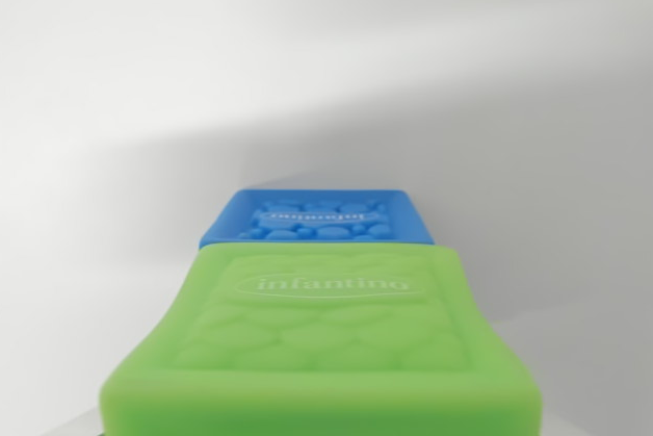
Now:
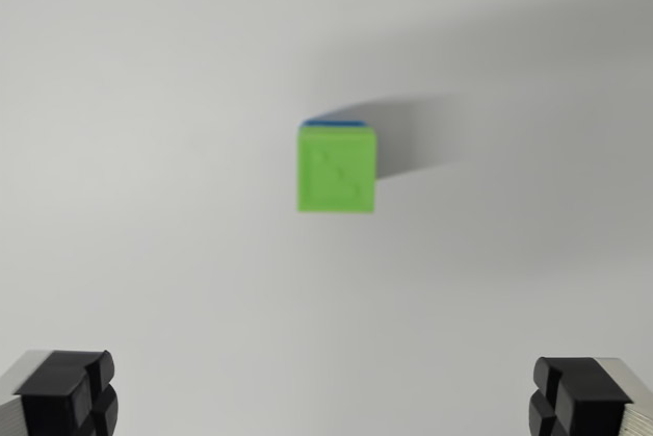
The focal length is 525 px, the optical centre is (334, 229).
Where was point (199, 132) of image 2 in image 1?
out of view
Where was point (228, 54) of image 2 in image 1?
[13, 8]
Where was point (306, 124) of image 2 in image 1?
[248, 200]
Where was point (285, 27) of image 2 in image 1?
out of view
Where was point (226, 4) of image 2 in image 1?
out of view
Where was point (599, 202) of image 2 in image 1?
out of view
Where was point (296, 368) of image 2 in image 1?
out of view
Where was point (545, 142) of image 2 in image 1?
out of view
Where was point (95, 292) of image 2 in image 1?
out of view
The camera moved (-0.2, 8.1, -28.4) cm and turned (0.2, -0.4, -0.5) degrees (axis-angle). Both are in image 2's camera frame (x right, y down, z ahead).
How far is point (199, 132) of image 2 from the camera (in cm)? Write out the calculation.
In image 1: out of view, so can't triangulate
Depth ≈ 45.3 cm
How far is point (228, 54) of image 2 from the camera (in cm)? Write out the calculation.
In image 1: (13, 8)
Lens distortion: small
With the camera's turn undone = (13, 8) rotated by (-0.2, 0.4, 0.5) degrees = (20, 8)
Shift in x = 20 - 228 = -208 px
Pixels from centre = 20 - 334 = -314 px
Depth = (focal length * move right - pixels from centre * move ahead) / shift = (525 * (-0.2) - (-314) * (-28.4)) / (-208) = (-105 - 8917.6) / (-208) = -9022.6 / (-208) = 43.4 cm
